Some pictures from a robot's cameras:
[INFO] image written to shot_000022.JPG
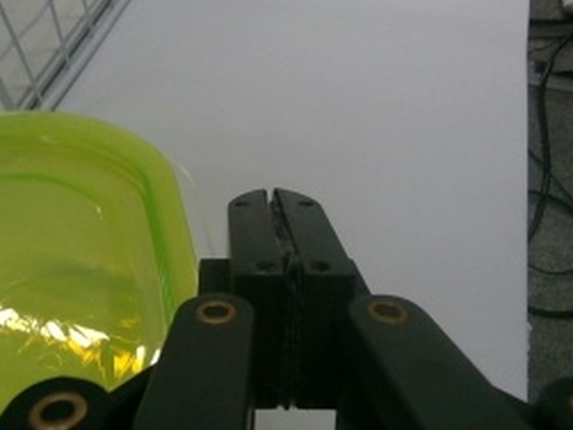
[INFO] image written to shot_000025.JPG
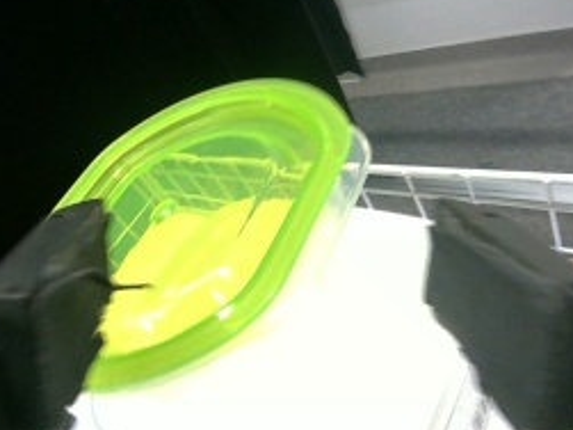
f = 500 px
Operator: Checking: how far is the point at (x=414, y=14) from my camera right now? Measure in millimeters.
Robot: About 1695 millimeters
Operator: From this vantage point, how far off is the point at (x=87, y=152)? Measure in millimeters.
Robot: About 1127 millimeters
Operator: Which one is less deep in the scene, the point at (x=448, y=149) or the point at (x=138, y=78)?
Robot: The point at (x=138, y=78)
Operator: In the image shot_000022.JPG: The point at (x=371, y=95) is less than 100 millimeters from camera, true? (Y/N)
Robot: N
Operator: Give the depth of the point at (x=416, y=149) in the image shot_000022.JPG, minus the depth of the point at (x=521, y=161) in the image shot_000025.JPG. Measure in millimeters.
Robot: -1143 millimeters
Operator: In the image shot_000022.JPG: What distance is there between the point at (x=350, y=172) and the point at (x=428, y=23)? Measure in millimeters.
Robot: About 105 millimeters
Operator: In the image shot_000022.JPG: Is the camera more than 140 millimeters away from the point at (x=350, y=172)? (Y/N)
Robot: Y
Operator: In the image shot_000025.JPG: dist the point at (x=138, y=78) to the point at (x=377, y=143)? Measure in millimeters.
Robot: About 797 millimeters
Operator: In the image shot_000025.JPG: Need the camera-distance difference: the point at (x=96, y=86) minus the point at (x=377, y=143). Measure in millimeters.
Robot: About -516 millimeters
